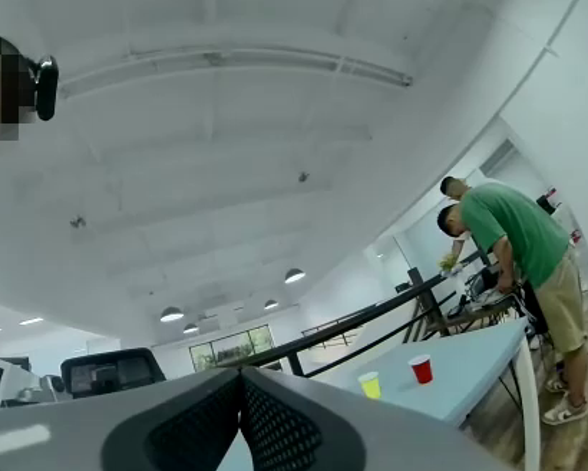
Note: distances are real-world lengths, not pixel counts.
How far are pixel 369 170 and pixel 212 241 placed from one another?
3.612 metres

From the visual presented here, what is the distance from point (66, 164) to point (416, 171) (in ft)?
16.251

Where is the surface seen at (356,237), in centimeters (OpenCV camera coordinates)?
(139.2, 3.5, 492.2)

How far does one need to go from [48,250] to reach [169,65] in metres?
3.154

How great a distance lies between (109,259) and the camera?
11.349 feet

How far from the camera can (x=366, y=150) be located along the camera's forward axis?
4098 mm

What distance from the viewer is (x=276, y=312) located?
24.447ft

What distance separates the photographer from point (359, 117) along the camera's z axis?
3499mm

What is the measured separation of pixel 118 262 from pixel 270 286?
16.992ft

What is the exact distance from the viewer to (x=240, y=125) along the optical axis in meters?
2.744

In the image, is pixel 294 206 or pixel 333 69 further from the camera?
pixel 294 206

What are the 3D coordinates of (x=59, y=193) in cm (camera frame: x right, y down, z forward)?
(-309.8, -70.7, 188.9)

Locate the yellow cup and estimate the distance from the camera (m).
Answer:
(369, 385), 0.661 m

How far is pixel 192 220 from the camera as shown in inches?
150.04

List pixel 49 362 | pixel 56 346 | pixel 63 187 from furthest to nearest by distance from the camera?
pixel 56 346 → pixel 49 362 → pixel 63 187

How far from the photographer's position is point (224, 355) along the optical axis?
5.988 metres

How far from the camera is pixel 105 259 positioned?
3382 millimetres

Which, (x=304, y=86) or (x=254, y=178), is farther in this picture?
(x=254, y=178)
